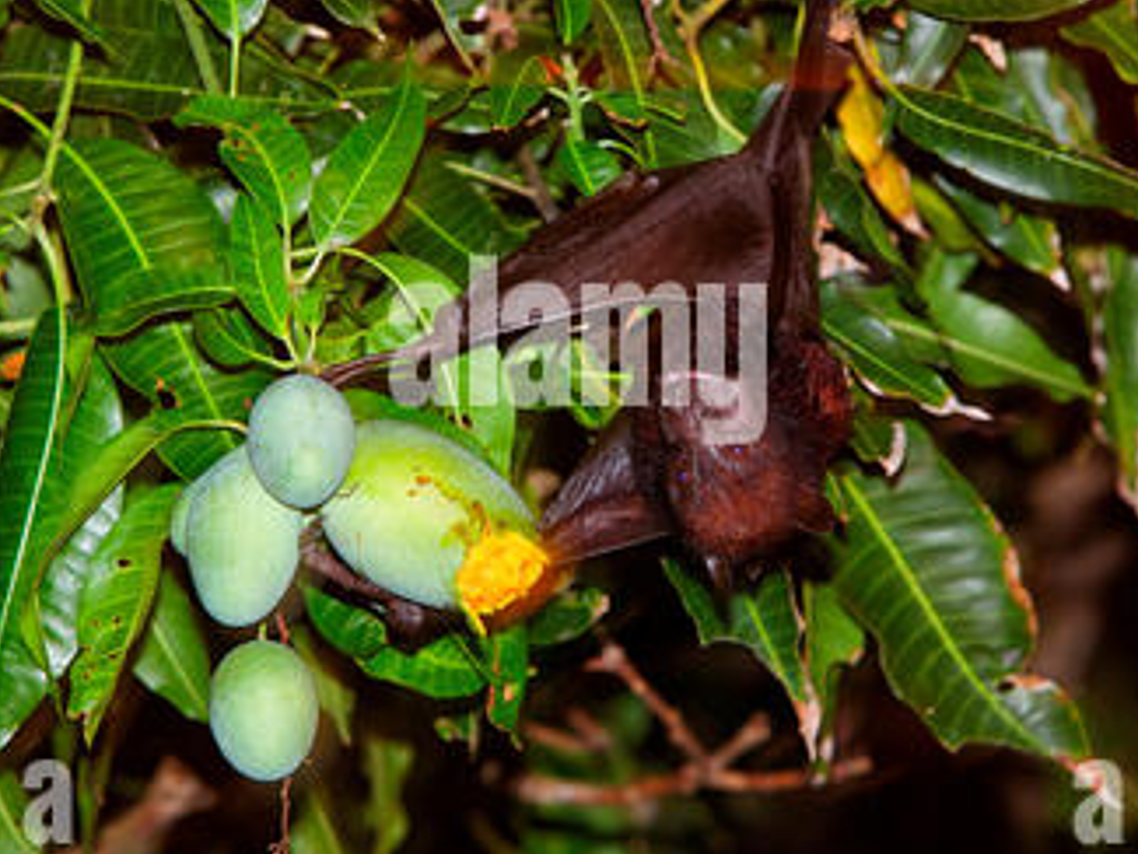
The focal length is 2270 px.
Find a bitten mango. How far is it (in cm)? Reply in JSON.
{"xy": [432, 519], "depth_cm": 94.3}
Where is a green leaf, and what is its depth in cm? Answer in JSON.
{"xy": [19, 540], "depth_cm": 101.8}
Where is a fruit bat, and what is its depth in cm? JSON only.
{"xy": [684, 404], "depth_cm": 102.4}
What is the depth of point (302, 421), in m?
0.925
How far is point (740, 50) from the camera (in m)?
1.242
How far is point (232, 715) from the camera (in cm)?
96.1
